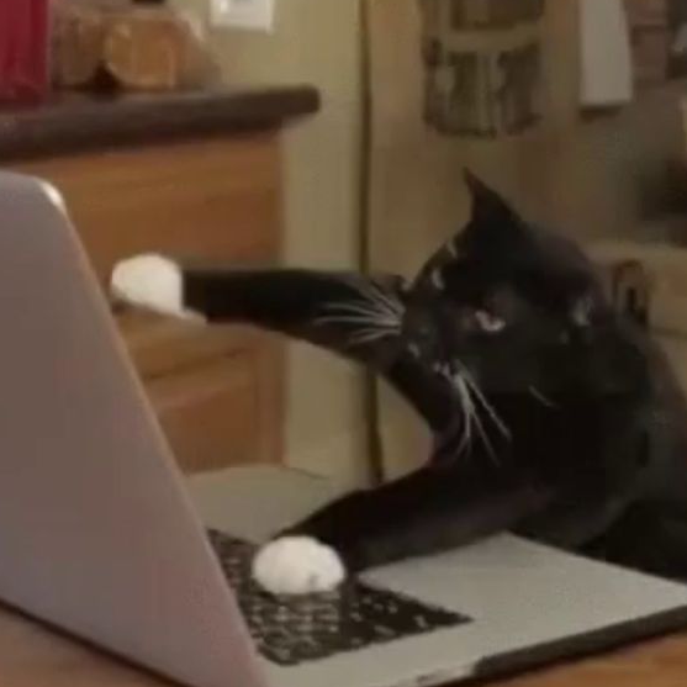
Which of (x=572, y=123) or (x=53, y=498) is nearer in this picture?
(x=53, y=498)

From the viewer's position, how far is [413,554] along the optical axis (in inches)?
42.1

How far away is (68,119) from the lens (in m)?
1.93

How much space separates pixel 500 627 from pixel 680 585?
0.37 ft

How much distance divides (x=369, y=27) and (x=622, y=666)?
4.70 feet

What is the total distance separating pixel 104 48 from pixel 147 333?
0.96ft

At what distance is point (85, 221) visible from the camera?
201 cm

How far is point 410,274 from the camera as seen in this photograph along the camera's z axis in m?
2.33

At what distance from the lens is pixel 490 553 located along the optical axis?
1096mm

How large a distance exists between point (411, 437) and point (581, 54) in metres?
0.52

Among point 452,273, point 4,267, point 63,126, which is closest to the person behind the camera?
point 4,267

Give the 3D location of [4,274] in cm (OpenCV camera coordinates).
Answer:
(-13, -3, 83)

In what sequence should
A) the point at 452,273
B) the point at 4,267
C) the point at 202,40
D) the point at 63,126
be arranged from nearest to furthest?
the point at 4,267, the point at 452,273, the point at 63,126, the point at 202,40

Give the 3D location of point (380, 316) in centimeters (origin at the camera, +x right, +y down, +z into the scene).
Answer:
(2, -1, 112)

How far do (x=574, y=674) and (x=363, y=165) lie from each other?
145 centimetres

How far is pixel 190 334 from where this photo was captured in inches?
86.5

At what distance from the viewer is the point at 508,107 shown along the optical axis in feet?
7.90

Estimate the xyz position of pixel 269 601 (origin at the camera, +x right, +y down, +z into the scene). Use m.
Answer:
(-0.03, 0.11, 1.00)

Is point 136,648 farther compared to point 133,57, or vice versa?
point 133,57

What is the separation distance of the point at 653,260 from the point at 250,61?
515 millimetres

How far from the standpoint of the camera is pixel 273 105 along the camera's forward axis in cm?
222

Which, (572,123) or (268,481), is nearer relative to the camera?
(268,481)

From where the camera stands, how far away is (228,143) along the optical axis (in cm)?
223
